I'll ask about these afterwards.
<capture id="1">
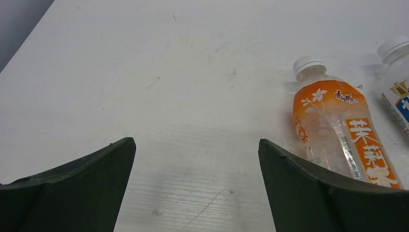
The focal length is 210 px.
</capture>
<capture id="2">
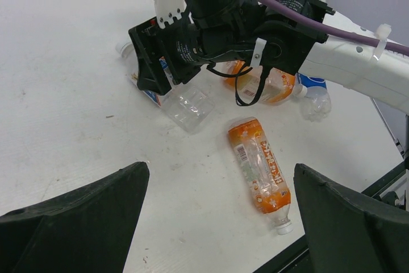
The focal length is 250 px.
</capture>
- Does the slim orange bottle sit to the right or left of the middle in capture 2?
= right
